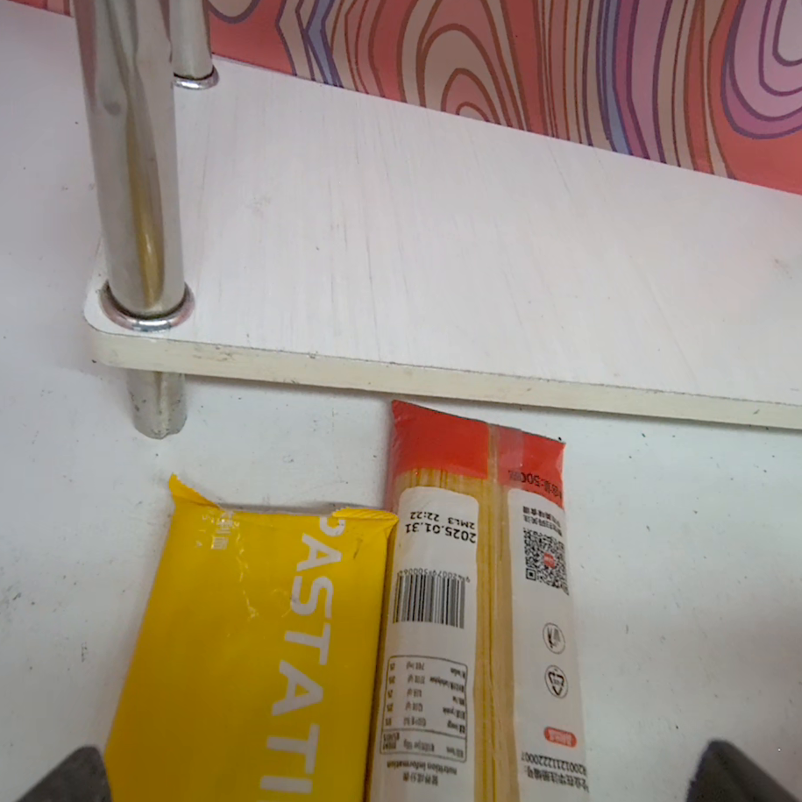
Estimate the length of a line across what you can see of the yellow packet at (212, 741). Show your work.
Actual size ≈ 7.9 cm
Endpoints: (113, 728), (365, 763)
Apparent size = √((365 - 113)² + (763 - 728)²) = 254 px
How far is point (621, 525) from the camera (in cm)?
30.1
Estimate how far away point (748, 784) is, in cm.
8.0
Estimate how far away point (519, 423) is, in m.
0.32
